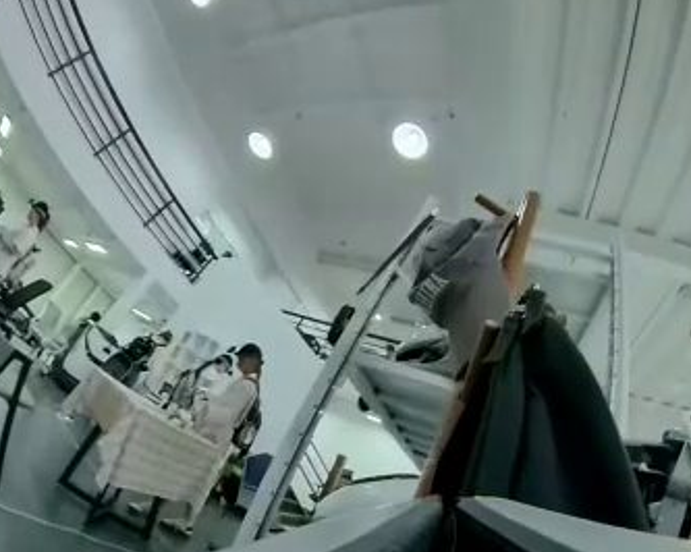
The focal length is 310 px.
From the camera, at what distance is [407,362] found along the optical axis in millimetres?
711

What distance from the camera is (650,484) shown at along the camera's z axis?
0.16 m

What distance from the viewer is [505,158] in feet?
5.23

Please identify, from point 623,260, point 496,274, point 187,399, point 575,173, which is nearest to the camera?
point 496,274

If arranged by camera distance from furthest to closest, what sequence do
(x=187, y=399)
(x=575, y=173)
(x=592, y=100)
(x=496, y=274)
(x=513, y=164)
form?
1. (x=187, y=399)
2. (x=513, y=164)
3. (x=575, y=173)
4. (x=592, y=100)
5. (x=496, y=274)

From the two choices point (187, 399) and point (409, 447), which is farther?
point (187, 399)

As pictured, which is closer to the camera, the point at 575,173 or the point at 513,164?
the point at 575,173

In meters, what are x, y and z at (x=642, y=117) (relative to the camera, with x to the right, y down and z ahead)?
(1.267, -0.843, 1.003)

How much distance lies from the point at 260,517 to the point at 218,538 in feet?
7.67

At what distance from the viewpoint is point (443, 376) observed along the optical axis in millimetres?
601

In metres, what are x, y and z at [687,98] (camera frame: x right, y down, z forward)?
(1.371, -0.918, 0.807)

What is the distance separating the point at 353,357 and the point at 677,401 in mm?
3569

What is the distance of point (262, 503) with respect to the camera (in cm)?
49.3

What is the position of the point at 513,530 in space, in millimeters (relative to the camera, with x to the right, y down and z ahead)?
(42, 69, 58)

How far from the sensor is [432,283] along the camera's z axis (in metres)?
0.36

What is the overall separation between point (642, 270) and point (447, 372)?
1.85 meters

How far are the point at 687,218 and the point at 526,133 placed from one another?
40.49 inches

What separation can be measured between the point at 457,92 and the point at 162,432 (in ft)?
7.66

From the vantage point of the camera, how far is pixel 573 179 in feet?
4.64

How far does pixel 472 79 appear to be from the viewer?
4.691 feet

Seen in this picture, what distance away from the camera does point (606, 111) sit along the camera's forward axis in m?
1.10

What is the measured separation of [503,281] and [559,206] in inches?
65.82

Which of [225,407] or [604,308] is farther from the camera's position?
[225,407]
